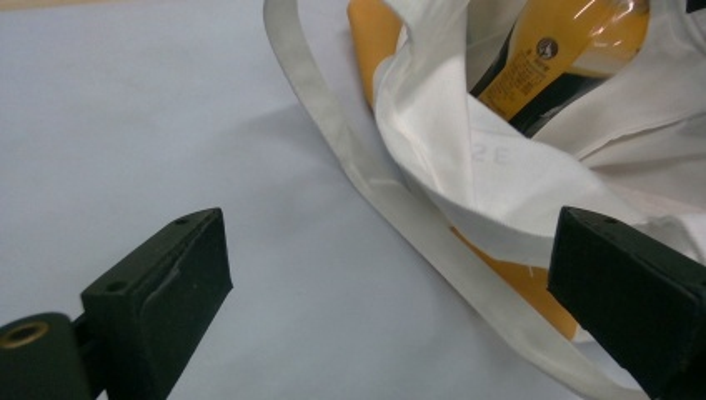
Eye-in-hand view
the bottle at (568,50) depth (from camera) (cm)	17
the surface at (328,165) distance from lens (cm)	25
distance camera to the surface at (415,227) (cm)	23
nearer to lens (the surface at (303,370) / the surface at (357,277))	surface at (303,370)
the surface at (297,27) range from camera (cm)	21
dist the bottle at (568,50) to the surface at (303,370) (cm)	21
